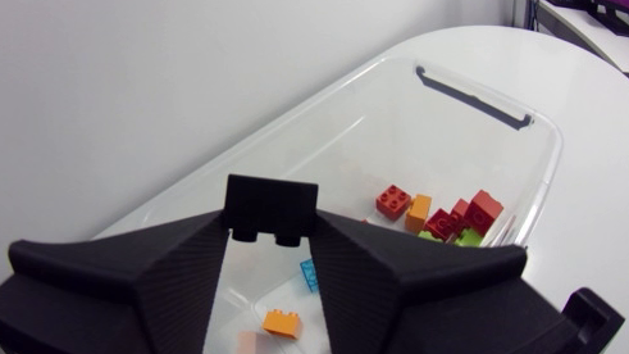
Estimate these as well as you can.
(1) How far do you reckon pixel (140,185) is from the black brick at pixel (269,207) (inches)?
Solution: Around 16.6 inches, point to point.
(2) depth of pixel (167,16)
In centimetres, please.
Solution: Close to 31.4 centimetres.
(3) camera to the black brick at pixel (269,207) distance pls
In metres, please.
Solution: Somewhere near 0.101 metres.
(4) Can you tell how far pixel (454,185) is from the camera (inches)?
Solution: About 11.5 inches from the camera.
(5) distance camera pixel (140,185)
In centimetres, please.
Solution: Around 42.3 centimetres.
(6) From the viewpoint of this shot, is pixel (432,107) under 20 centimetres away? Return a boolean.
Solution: False
